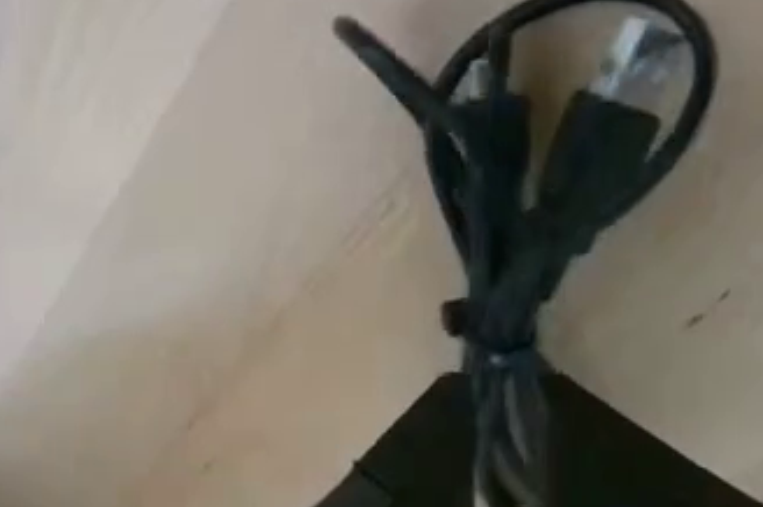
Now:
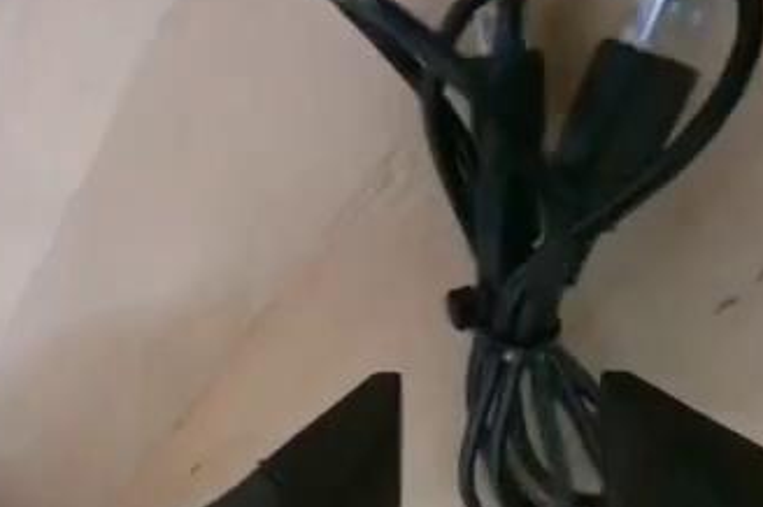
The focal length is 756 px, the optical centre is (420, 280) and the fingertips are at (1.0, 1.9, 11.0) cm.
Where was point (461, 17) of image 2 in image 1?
[457, 71]
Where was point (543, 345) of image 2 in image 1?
[523, 352]
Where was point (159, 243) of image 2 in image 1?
[183, 254]
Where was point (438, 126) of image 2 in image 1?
[437, 164]
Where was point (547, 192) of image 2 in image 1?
[527, 218]
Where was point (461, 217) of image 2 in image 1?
[457, 239]
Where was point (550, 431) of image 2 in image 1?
[528, 432]
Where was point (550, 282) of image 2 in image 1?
[529, 297]
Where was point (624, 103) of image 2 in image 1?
[595, 144]
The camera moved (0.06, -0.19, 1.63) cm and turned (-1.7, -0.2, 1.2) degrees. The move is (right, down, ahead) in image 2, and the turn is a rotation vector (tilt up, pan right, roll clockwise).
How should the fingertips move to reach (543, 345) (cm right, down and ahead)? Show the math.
Match in image 1: (523, 352)
Lens distortion: small
Corrected for the turn = (523, 352) rotated by (1.7, 0.2, -1.2) degrees = (527, 327)
Parallax in y = 327 − 345 = -18 px
Pixels from centre = 327 − 280 = 47 px
Depth = (focal length × move down − pixels from centre × move ahead) / parallax = (756 × (-0.19) − 47 × 1.63) / (-18) = (-143.64 − 76.61) / (-18) = -220.25 / (-18) = 12.2 cm
Right of the camera = (x − centre x) × depth / focal length = (543 − 420) × 12.2 / 756 = 2.0 cm
Down from the camera = (y − centre y) × depth / focal length = (345 − 280) × 12.2 / 756 = 1.0 cm
From the fingertips = (right, down, depth) − fingertips = (2.0, 1.0, 12.2) − (1.0, 1.9, 11.0) = (1.0, -0.9, 1.2) cm
Between the fingers? no
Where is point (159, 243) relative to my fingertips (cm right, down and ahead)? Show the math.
Match in image 1: (183, 254)
Lens distortion: small
Corrected for the turn = (183, 254) rotated by (1.7, 0.2, -1.2) degrees = (185, 237)
Parallax in x = 185 − 159 = 26 px
Pixels from centre = 185 − 420 = -235 px
Depth = (focal length × move right − pixels from centre × move ahead) / parallax = (756 × 0.06 − (-235) × 1.63) / 26 = (45.36 − (-383.05)) / 26 = 428.41 / 26 = 16.5 cm
Right of the camera = (x − centre x) × depth / focal length = (159 − 420) × 16.5 / 756 = -5.7 cm
Down from the camera = (y − centre y) × depth / focal length = (243 − 280) × 16.5 / 756 = -0.8 cm
From the fingertips = (right, down, depth) − fingertips = (-5.7, -0.8, 16.5) − (1.0, 1.9, 11.0) = (-6.7, -2.7, 5.5) cm
Between the fingers? no
